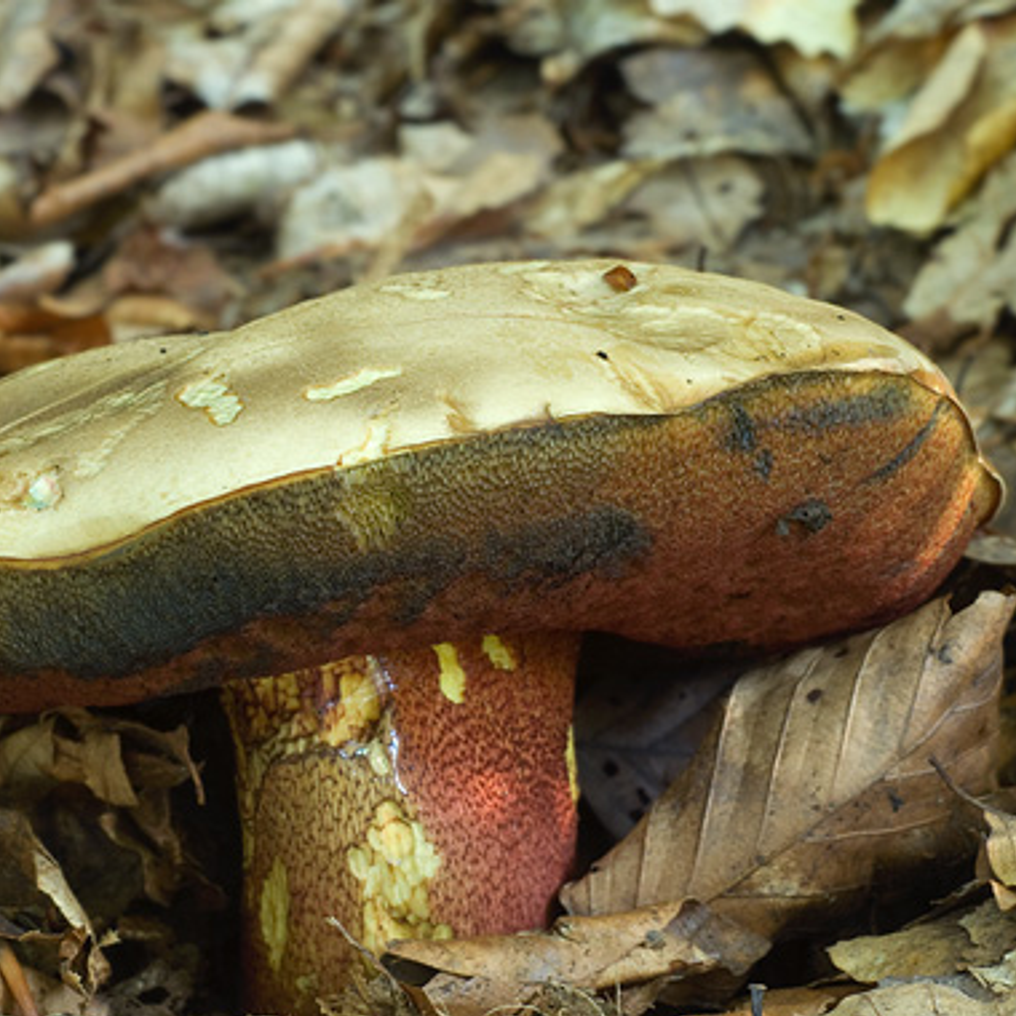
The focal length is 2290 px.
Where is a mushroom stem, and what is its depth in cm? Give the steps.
Pixel: (399, 806)
Edge pixels: (244, 942), (576, 648)
Apparent size = √((576 - 244)² + (942 - 648)²) = 443 px
True size ≈ 6.0 cm
Depth = focal length × true size / apparent size = 2290 × 6.0 / 443 = 31.0 cm
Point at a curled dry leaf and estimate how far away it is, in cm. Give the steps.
Pixel: (822, 776)
Edge pixels: (576, 910), (1009, 616)
Apparent size = √((1009 - 576)² + (910 - 616)²) = 523 px
True size ≈ 7.2 cm
Depth = focal length × true size / apparent size = 2290 × 7.2 / 523 = 31.5 cm
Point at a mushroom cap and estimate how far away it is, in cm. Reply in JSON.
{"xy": [391, 485], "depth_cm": 25.7}
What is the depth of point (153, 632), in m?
0.273
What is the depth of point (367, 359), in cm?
26.5
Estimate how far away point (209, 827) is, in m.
0.339
